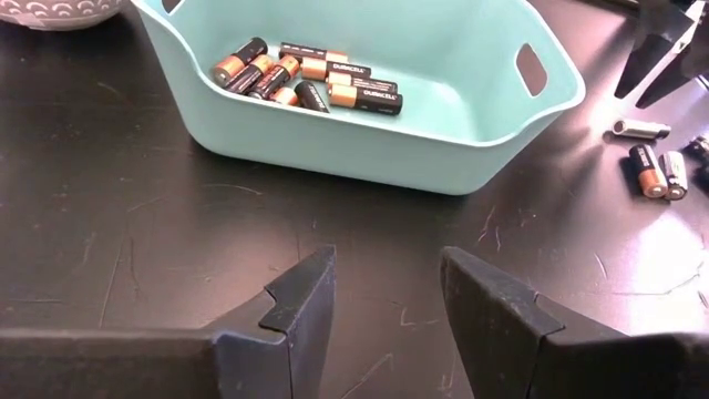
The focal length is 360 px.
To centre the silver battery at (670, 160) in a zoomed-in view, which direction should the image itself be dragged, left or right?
Left

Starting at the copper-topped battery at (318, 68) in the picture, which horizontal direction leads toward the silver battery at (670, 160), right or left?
Right

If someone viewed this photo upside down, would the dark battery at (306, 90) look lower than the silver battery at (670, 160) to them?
Yes

